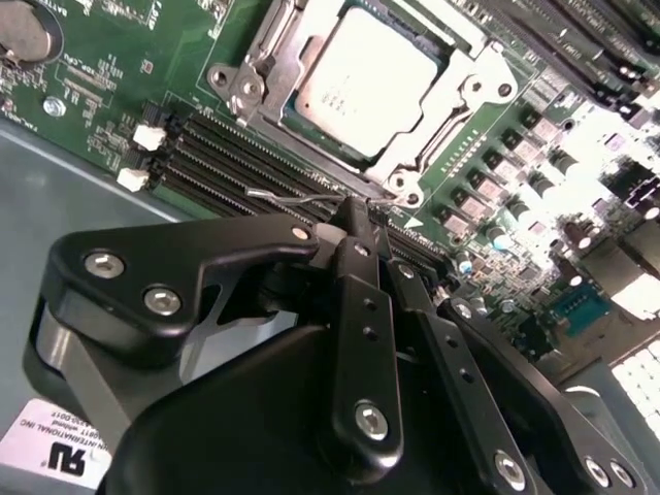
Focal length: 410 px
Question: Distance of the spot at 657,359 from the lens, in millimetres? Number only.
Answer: 173

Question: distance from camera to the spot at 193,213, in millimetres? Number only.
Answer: 188

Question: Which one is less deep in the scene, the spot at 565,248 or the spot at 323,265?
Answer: spot at 323,265

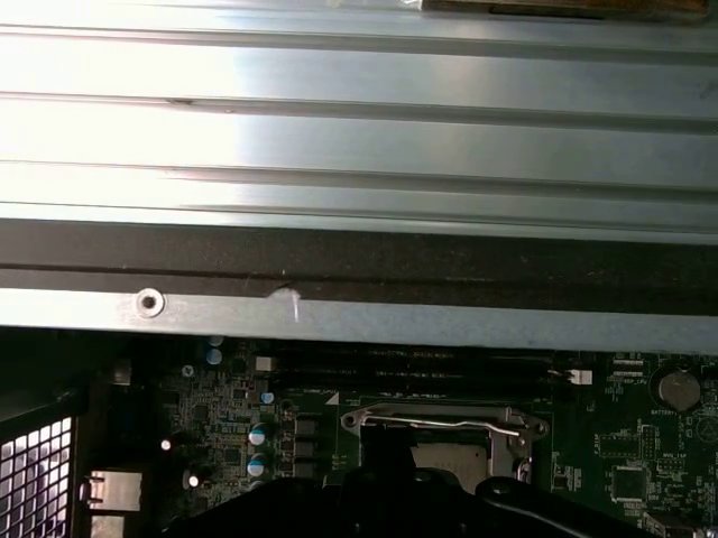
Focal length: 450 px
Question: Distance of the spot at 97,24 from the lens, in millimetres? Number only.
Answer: 250

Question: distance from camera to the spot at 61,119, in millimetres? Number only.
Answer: 252

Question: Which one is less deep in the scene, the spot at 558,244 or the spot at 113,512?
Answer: spot at 558,244

